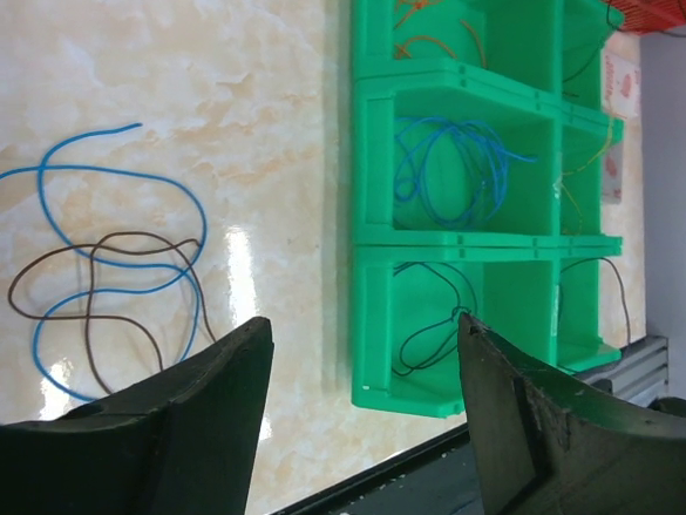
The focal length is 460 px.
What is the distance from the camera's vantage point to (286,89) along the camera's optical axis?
33.5cm

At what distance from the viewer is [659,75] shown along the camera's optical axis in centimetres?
69.7

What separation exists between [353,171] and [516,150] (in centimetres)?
15.6

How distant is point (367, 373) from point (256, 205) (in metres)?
0.145

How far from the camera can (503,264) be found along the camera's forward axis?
426 millimetres

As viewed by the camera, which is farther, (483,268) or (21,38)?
(483,268)

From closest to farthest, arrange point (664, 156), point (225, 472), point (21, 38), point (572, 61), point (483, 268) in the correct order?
1. point (225, 472)
2. point (21, 38)
3. point (483, 268)
4. point (572, 61)
5. point (664, 156)

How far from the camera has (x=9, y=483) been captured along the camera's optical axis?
0.046 m

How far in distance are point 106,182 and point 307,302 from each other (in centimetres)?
15.5

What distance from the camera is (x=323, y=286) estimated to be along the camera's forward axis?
0.354m

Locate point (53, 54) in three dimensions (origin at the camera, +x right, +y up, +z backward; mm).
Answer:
(-157, 110, -254)

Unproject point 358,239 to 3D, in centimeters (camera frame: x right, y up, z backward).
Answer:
(1.1, 1.3, -33.7)

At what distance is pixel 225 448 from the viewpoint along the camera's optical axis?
10.0 centimetres

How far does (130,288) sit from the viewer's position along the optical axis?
0.277 meters

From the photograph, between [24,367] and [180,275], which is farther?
[180,275]

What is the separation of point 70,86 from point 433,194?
28.2 centimetres

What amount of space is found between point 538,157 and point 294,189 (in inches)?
8.47

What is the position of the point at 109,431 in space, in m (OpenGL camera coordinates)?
(-0.029, -0.022, -0.058)

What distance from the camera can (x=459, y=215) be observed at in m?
0.432

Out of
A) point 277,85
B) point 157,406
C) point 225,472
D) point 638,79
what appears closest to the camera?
point 157,406

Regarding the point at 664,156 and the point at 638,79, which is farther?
the point at 664,156

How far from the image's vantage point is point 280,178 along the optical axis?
1.092 ft

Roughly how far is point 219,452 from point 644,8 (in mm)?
672
